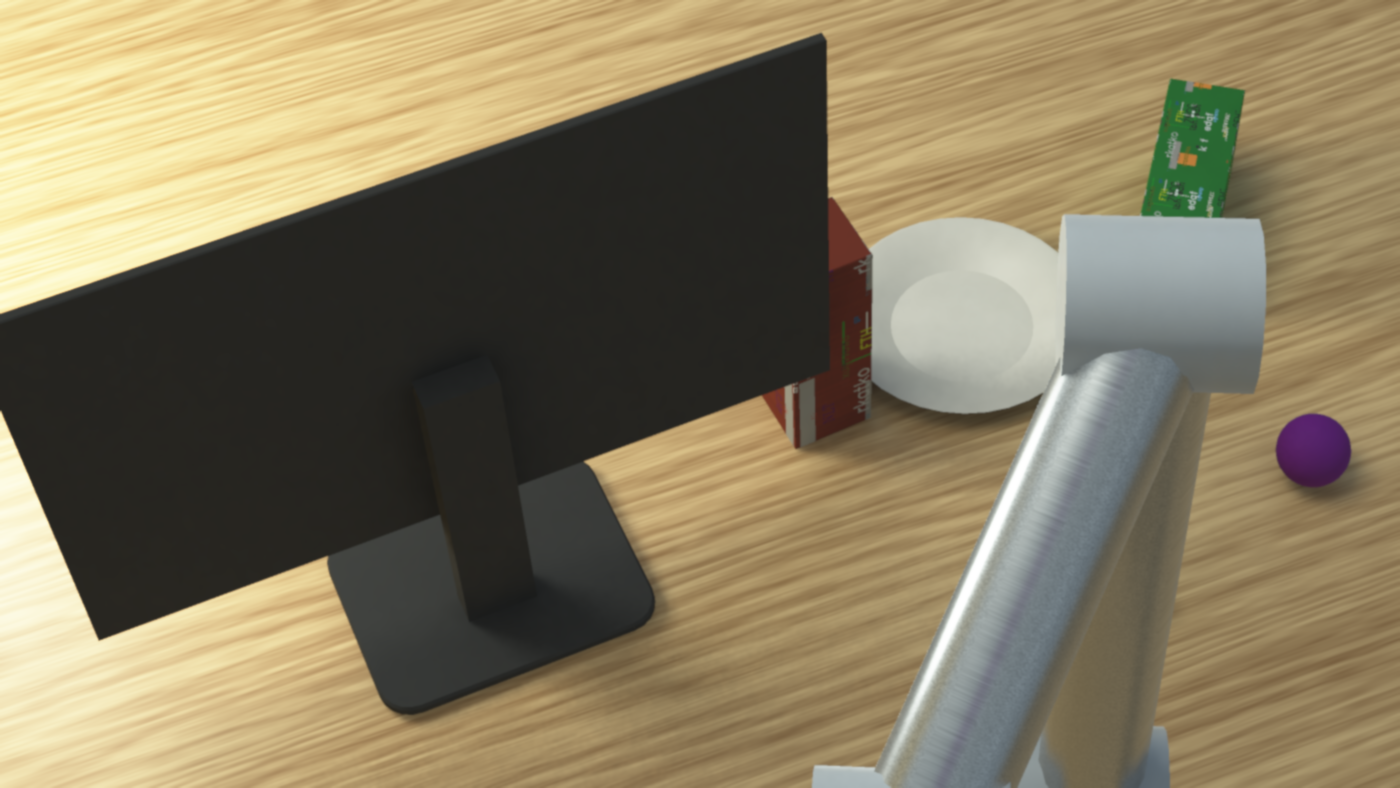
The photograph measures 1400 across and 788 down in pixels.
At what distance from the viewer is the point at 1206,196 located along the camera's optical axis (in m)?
2.117

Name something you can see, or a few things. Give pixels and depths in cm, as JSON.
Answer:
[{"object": "monitor", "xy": [437, 378], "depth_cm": 181.0}]

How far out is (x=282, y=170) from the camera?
230.7cm

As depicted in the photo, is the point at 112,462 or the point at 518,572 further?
the point at 518,572

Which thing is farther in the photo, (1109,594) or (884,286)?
(884,286)

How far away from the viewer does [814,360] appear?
1984mm

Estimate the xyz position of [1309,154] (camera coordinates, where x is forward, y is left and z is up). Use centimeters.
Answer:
(226.6, -51.7, 20.3)

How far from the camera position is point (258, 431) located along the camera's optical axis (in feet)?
5.856

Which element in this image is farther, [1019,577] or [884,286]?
[884,286]

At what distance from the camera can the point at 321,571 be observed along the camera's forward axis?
2.056 meters

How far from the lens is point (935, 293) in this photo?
2188 millimetres

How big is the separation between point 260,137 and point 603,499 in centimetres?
50.6

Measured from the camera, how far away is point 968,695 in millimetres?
1282

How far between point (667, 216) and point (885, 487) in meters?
0.385

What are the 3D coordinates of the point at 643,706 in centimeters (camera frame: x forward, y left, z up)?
(197.1, 4.2, -23.1)

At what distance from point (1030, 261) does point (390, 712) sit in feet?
2.114

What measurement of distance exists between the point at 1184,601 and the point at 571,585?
46.2cm

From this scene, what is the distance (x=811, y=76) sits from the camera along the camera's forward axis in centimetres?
174.2
